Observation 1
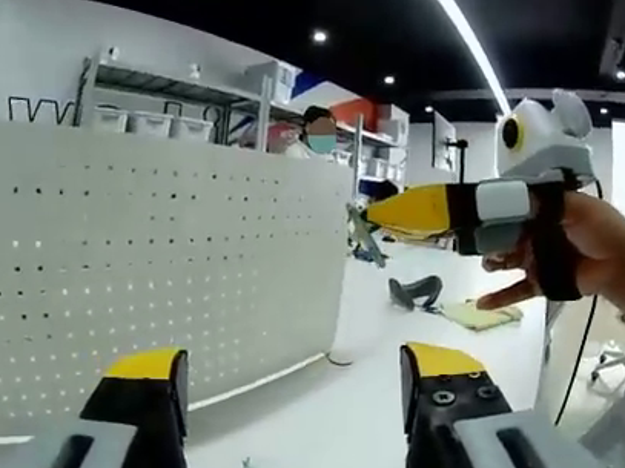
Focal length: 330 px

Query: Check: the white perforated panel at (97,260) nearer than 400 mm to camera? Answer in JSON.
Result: {"result": true}
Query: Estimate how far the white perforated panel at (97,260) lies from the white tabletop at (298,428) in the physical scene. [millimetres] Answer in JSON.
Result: {"result_mm": 338}
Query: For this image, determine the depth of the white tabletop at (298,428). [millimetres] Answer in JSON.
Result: {"result_mm": 397}
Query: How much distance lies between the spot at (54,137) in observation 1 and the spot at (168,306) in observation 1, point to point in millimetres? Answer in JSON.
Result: {"result_mm": 230}
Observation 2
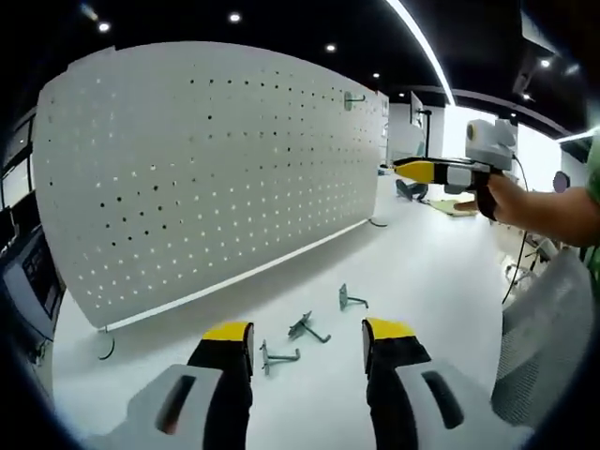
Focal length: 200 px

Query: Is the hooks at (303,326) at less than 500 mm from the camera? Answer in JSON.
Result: {"result": true}
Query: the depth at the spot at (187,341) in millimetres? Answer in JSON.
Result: {"result_mm": 193}
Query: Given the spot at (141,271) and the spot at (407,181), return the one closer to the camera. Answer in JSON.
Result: {"result": "spot at (141,271)"}
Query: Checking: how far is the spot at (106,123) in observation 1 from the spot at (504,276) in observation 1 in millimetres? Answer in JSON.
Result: {"result_mm": 2423}
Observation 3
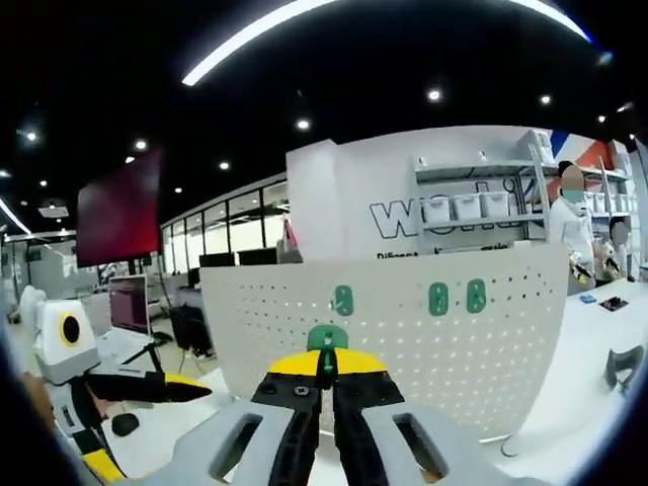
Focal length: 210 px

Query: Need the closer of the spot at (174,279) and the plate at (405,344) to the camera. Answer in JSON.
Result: {"result": "plate at (405,344)"}
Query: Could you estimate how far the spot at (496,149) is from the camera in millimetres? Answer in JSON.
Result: {"result_mm": 1900}
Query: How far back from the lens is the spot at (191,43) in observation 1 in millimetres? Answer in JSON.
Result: {"result_mm": 2563}
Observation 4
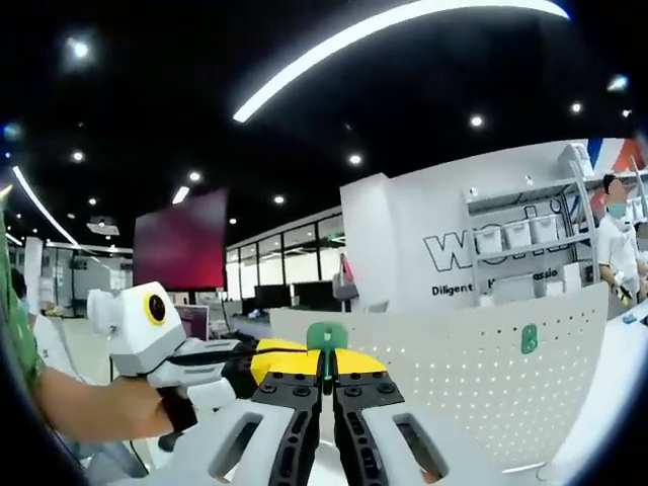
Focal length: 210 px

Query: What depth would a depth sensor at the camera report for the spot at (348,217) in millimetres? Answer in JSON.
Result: {"result_mm": 2976}
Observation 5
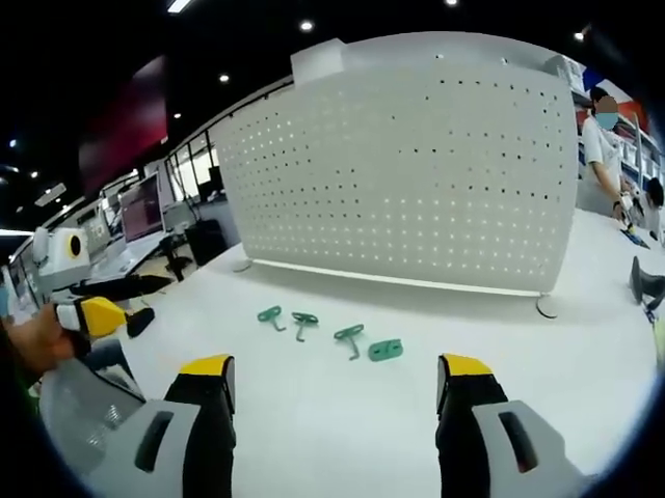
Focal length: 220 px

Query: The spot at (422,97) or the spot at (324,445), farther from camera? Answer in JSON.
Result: {"result": "spot at (422,97)"}
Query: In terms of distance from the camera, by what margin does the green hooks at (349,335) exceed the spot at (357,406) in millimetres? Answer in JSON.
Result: {"result_mm": 91}
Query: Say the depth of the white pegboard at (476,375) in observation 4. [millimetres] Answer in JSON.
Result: {"result_mm": 219}
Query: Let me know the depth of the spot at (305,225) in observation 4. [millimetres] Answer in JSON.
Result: {"result_mm": 4557}
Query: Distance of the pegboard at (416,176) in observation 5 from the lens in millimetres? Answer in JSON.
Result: {"result_mm": 287}
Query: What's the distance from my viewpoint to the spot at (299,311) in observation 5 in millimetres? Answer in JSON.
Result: {"result_mm": 363}
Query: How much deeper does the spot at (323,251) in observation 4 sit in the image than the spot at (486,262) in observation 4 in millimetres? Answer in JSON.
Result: {"result_mm": 2179}
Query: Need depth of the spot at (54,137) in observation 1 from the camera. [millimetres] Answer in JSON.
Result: {"result_mm": 224}
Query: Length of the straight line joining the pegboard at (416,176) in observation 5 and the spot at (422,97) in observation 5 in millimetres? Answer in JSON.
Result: {"result_mm": 121}
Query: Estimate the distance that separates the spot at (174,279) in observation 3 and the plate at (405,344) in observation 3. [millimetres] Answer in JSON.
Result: {"result_mm": 5841}
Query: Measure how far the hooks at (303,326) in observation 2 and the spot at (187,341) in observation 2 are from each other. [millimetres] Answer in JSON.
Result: {"result_mm": 155}
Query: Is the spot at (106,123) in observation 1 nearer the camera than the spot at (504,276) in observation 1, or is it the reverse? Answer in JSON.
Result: {"result": "spot at (504,276) in observation 1"}
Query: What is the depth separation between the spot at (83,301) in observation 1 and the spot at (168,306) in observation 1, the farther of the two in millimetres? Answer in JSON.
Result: {"result_mm": 81}
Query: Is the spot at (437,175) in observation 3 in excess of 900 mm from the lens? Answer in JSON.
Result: {"result": true}
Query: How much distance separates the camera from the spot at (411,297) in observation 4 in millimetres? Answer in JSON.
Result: {"result_mm": 2583}
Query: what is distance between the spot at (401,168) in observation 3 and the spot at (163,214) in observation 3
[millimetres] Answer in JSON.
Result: {"result_mm": 6671}
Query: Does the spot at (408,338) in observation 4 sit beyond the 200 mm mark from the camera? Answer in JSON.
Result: {"result": true}
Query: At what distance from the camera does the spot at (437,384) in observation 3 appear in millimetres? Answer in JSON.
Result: {"result_mm": 241}
